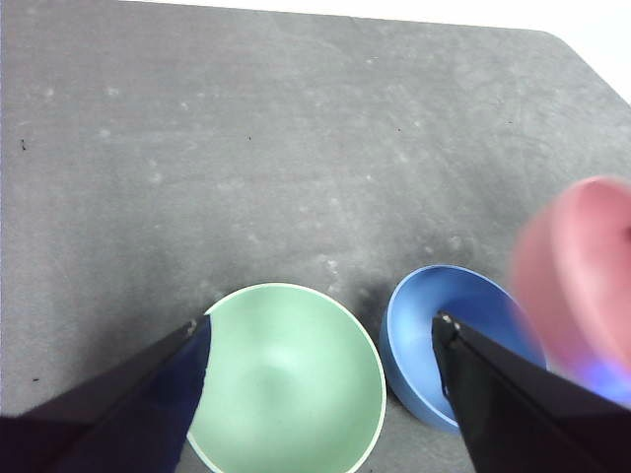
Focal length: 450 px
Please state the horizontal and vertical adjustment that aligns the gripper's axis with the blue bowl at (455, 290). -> right by 12.6 centimeters and down by 12.7 centimeters
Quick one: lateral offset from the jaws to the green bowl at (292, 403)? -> left by 2.5 centimeters
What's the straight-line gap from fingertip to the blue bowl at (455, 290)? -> 32.5 centimeters
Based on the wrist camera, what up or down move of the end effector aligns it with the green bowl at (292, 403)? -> down by 18.4 centimeters
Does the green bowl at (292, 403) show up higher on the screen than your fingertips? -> no
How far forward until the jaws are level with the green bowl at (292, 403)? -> 18.1 centimeters
